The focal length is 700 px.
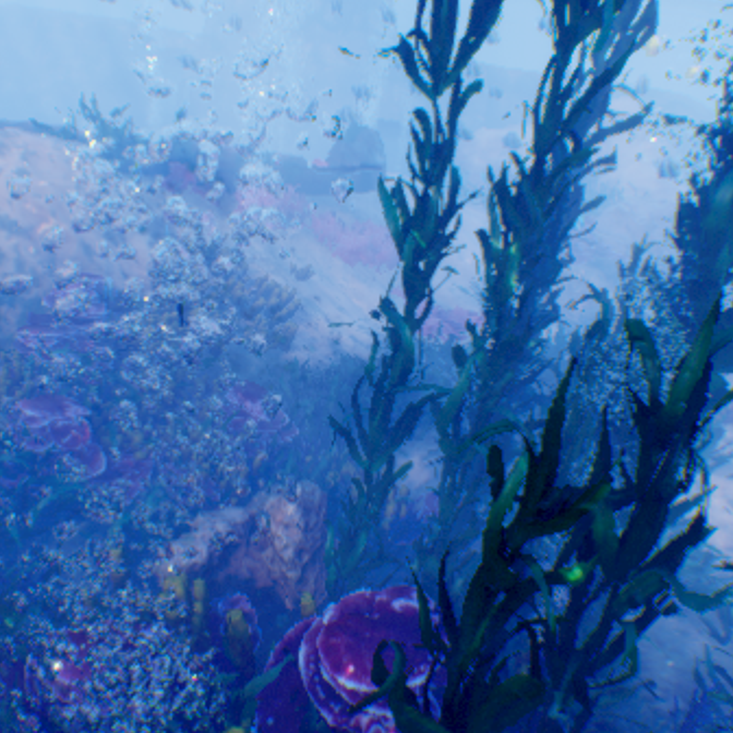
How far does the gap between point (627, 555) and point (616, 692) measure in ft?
9.87

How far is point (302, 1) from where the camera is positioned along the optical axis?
34694mm

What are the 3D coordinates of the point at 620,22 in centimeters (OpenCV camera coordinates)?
(271, -374, 766)

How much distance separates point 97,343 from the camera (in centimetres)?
1082

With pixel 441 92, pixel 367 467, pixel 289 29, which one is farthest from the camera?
pixel 289 29

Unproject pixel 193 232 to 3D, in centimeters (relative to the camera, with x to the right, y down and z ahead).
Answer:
(-381, -295, 1474)

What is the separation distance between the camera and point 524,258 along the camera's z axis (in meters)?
5.85

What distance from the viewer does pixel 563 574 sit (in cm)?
325

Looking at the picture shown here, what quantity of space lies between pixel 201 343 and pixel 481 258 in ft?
39.7

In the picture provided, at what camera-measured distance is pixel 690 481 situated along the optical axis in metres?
11.8

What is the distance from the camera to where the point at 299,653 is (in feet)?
18.5

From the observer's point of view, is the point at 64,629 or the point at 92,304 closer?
the point at 64,629

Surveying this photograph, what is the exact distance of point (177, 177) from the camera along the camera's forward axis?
16690 mm

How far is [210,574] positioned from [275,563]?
80 centimetres

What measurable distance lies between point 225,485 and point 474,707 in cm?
683

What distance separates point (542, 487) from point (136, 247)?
36.6 feet

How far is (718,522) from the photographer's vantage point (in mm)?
11079

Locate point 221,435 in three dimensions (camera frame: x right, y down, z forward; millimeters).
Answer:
(-2054, 929, 9605)

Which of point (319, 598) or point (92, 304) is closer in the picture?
point (319, 598)

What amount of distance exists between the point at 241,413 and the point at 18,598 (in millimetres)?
4222

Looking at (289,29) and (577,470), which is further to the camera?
(289,29)

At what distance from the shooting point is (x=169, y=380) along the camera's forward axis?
11.1 metres

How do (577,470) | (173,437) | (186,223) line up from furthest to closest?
1. (186,223)
2. (173,437)
3. (577,470)
